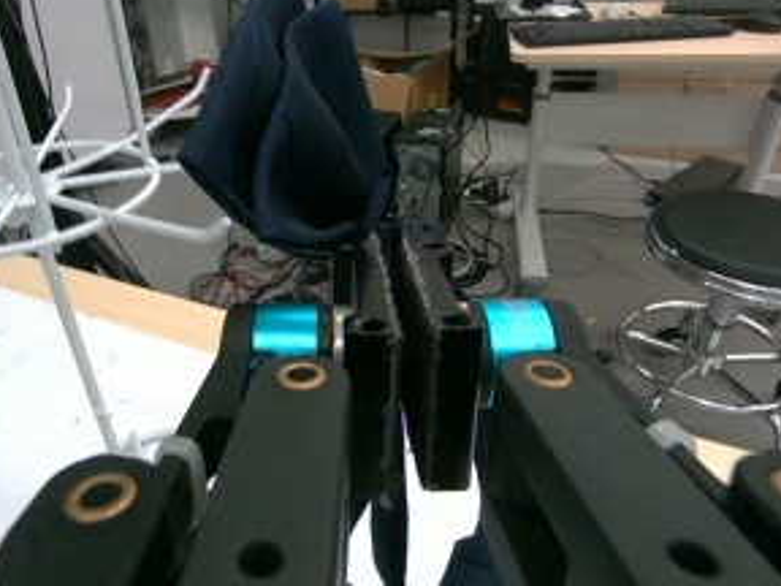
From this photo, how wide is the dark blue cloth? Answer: About 4.7 centimeters.
